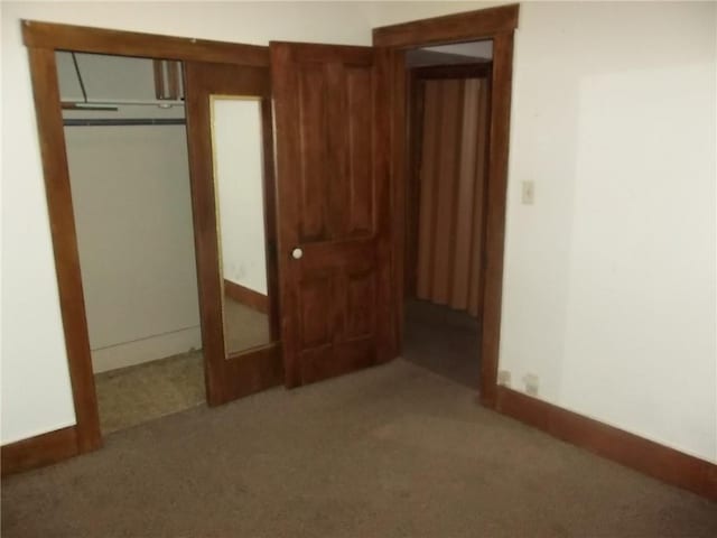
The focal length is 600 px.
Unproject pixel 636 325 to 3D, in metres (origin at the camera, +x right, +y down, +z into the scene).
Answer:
(1.23, 0.25, 2.66)

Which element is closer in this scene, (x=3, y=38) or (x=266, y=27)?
(x=3, y=38)

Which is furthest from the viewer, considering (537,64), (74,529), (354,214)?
(354,214)

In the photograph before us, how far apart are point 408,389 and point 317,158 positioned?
147 cm

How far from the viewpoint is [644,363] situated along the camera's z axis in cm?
266

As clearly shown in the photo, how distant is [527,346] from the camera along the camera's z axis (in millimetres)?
3125

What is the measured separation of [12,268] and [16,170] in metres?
0.42

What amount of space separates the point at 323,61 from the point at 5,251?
6.06 ft

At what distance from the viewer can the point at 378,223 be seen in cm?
372

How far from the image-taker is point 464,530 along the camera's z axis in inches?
92.8

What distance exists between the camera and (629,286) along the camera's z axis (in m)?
2.65

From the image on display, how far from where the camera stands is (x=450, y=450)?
9.64 ft

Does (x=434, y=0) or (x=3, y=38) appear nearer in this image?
(x=3, y=38)

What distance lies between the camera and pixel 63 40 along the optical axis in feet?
8.32

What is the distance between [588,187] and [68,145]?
9.44 feet

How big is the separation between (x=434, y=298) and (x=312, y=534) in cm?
309

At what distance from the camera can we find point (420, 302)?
17.4 ft

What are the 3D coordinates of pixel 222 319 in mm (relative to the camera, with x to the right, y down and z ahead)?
(-752, 281, 3312)

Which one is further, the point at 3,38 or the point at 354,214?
the point at 354,214

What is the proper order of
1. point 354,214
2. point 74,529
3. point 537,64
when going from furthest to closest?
point 354,214 → point 537,64 → point 74,529

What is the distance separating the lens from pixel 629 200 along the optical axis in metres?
2.59

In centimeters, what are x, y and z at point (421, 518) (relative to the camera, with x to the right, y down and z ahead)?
(26, 101, 243)

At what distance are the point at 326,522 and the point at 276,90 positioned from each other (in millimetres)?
2125
